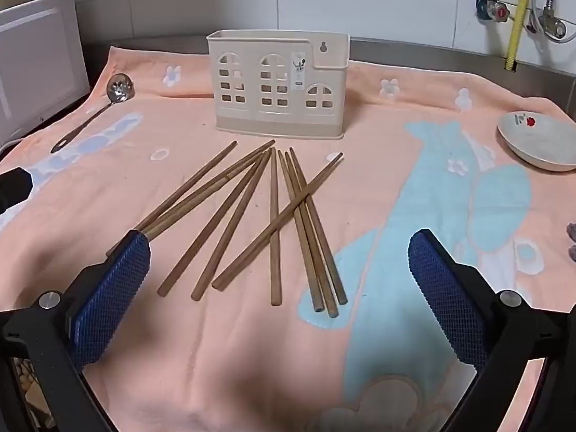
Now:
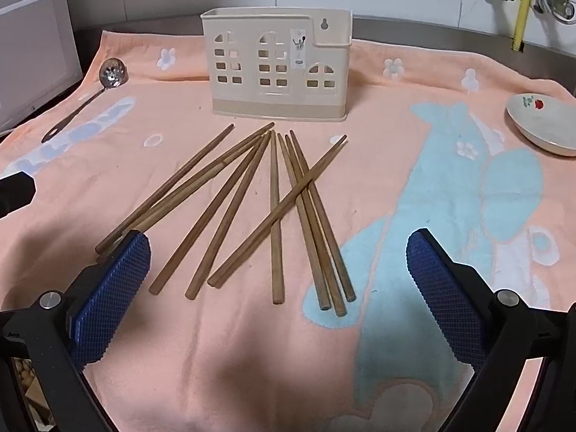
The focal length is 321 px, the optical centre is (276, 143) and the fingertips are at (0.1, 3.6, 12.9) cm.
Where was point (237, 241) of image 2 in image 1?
[239, 248]
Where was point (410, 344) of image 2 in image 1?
[398, 343]
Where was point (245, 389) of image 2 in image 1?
[243, 383]
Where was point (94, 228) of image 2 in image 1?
[104, 236]
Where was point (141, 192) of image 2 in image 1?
[148, 203]
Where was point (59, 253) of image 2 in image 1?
[70, 258]
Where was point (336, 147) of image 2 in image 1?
[332, 164]
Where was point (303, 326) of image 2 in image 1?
[299, 326]
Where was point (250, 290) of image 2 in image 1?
[250, 293]
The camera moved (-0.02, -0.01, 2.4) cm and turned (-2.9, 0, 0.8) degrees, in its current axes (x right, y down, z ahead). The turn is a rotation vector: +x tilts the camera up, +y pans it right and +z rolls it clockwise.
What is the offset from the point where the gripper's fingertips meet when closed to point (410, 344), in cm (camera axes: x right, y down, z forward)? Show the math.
Match in image 1: (398, 343)
Lens distortion: large, but it has little effect on this depth
Corrected for the turn = (398, 343) rotated by (2.9, 0, -0.8) degrees = (397, 319)
Shift in y = 319 - 344 = -25 px
Pixels from centre = 319 - 143 = 176 px
Depth = (focal length · move down - pixels from centre · move ahead) / shift = (321 · (-0.01) - 176 · 2.4) / (-25) = (-3.21 - 422.4) / (-25) = -425.61 / (-25) = 17.0 cm
Right of the camera ≈ 9.0 cm
Down from the camera ≈ 13.5 cm
Offset = (right, down, depth) - fingertips = (9.0, 13.5, 17.0) - (0.1, 3.6, 12.9) = (8.9, 9.9, 4.1) cm
Between the fingers? no
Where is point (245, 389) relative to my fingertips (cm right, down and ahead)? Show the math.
Match in image 1: (243, 383)
Lens distortion: too large to triangulate
Depth ≈ 15.3 cm
Right of the camera ≈ -1.9 cm
Down from the camera ≈ 15.0 cm
Offset = (right, down, depth) - fingertips = (-1.9, 15.0, 15.3) - (0.1, 3.6, 12.9) = (-2.0, 11.4, 2.4) cm
Between the fingers? no
